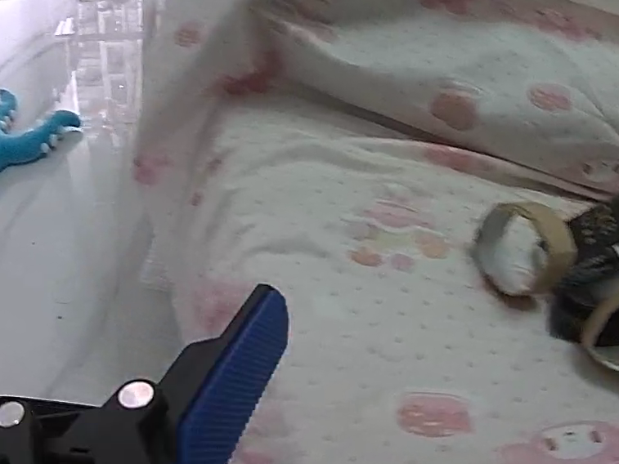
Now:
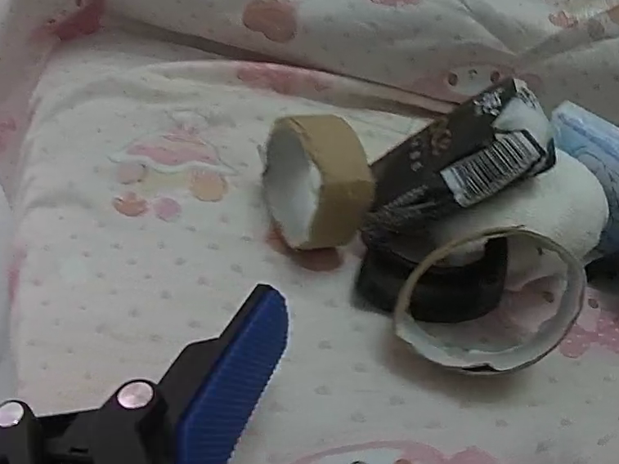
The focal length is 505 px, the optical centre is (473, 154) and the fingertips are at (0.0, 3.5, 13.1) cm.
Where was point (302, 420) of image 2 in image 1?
[534, 407]
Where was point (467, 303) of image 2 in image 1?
out of view
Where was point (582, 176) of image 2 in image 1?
out of view
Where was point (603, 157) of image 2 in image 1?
out of view
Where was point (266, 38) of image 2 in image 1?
[447, 126]
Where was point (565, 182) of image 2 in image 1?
out of view
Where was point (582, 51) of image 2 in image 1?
out of view
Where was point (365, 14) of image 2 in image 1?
[529, 115]
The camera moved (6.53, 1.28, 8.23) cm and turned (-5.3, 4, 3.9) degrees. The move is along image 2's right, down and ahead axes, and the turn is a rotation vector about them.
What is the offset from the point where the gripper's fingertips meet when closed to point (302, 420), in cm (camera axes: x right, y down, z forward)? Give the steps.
Match in image 1: (534, 407)
Lens distortion: too large to triangulate
Depth by eye ≈ 12.0 cm
Right of the camera ≈ -4.7 cm
Down from the camera ≈ 7.4 cm
From the fingertips = (right, down, depth) - fingertips = (-4.7, 7.4, 12.0) - (0.0, 3.5, 13.1) = (-4.7, 3.9, -1.1) cm
Between the fingers? no
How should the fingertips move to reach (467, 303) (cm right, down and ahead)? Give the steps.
Match in image 1: out of view, so can't triangulate
Depth by eye ≈ 15.8 cm
Right of the camera = (x - centre x) · depth / focal length = (467 - 473) · 15.8 / 505 = -0.2 cm
Down from the camera = (y - centre y) · depth / focal length = (303 - 154) · 15.8 / 505 = 4.7 cm
From the fingertips = (right, down, depth) - fingertips = (-0.2, 4.7, 15.8) - (0.0, 3.5, 13.1) = (-0.2, 1.2, 2.7) cm
Between the fingers? no
